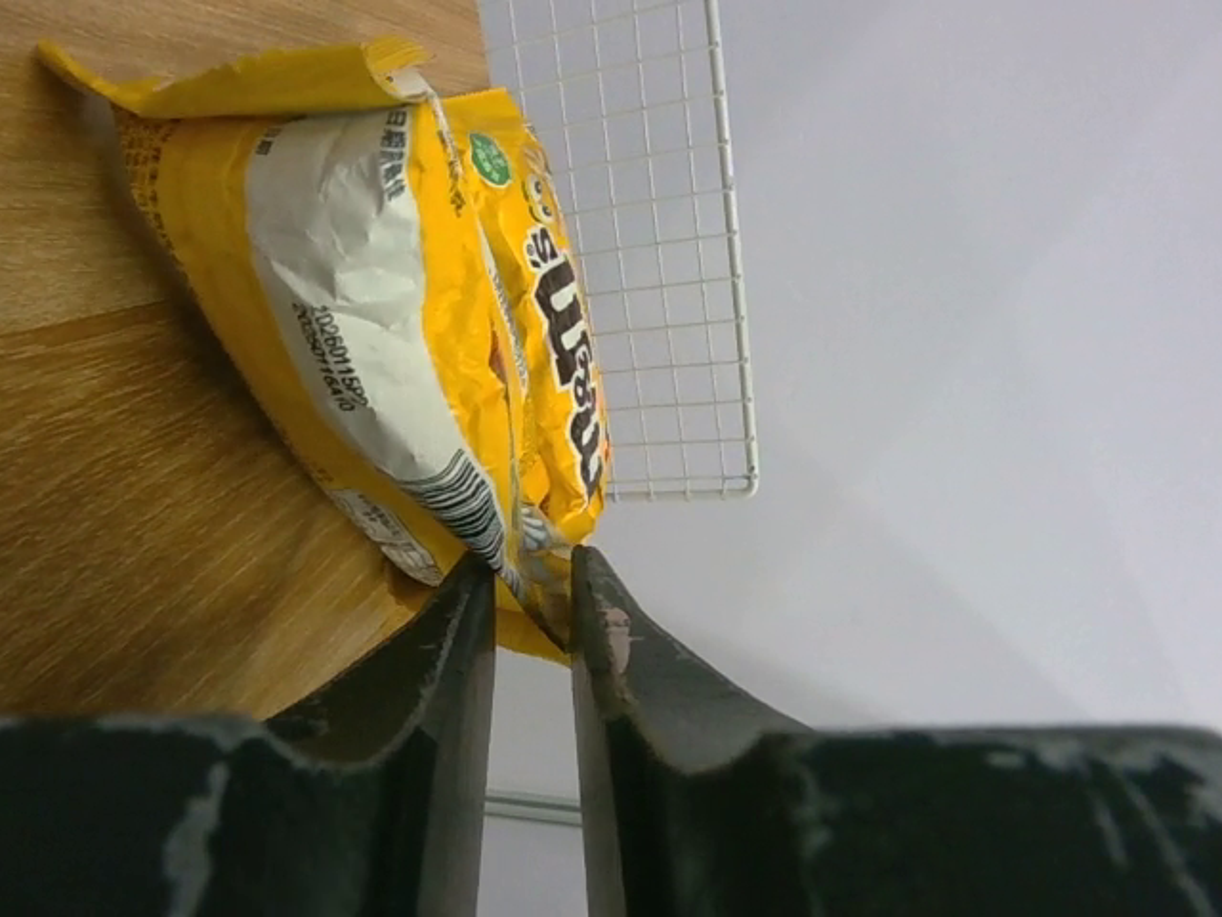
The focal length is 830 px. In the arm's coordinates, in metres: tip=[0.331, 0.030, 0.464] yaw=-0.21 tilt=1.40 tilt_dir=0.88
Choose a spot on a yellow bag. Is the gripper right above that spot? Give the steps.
Yellow bag: pixel (310, 211)
Going straight down, the gripper lands at: (408, 567)
Error right in the image ≈ -0.060 m
Error up in the image ≈ 0.041 m
Image right, in the arm's axes = (cos(yaw), sin(yaw)) = (cos(-0.21), sin(-0.21)) = (0.978, -0.208)
Image up, in the arm's axes = (-sin(yaw), cos(yaw)) = (0.208, 0.978)
Move = error right × image right + error up × image up = -0.060 × (0.978, -0.208) + 0.041 × (0.208, 0.978) = (-0.050, 0.053) m
New position = tip + move = (0.331, 0.030) + (-0.050, 0.053) = (0.281, 0.083) m
Length of the move = √((-0.050)² + 0.053²) = 0.073 m
Lined up (within 0.02 m)? 0.073 ≥ 0.02, so no
